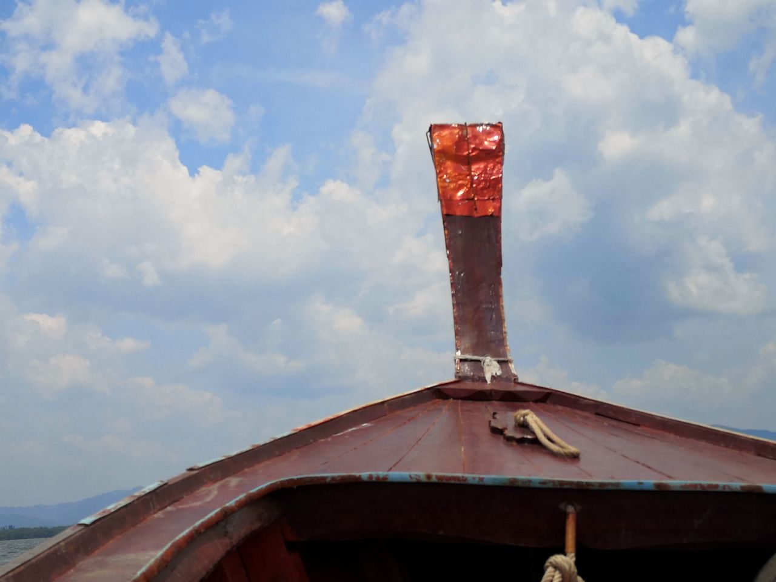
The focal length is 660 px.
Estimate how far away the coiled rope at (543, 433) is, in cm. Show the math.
Opposite edges: (517, 410), (577, 458)
Real span ≈ 28.9 cm
Span in pixels = √((577 − 517)² + (458 − 410)²) = 77 px
Depth = focal length × real span / span in pixels = 660 × 28.9 / 77 = 247.7 cm
